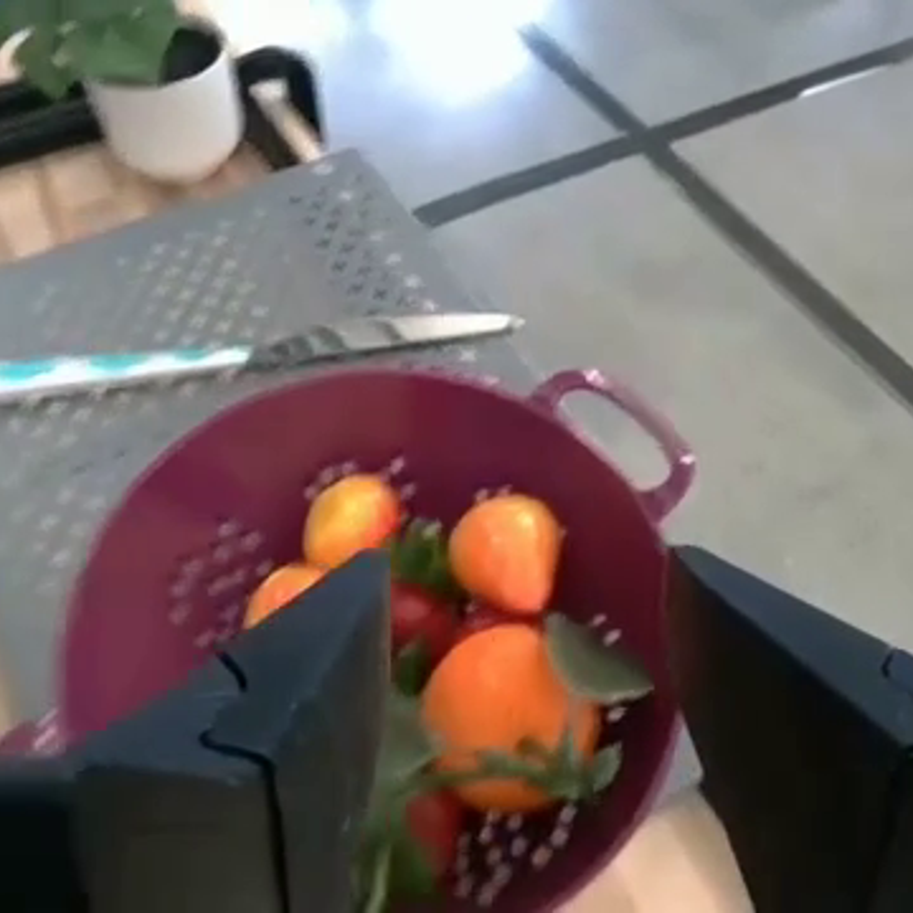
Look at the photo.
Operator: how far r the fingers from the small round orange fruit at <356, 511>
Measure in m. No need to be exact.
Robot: 0.14
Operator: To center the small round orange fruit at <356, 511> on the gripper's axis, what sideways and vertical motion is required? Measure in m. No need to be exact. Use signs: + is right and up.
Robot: -0.04, -0.04
